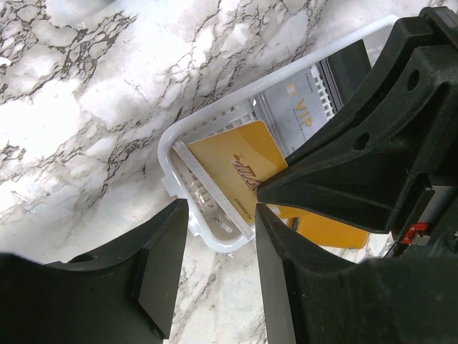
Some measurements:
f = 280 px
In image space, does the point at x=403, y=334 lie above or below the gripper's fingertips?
Below
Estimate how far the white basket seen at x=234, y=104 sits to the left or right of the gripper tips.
0.4 in to the right
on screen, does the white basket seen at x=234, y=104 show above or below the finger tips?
Above
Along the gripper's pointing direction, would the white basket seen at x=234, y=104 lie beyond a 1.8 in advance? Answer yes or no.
Yes
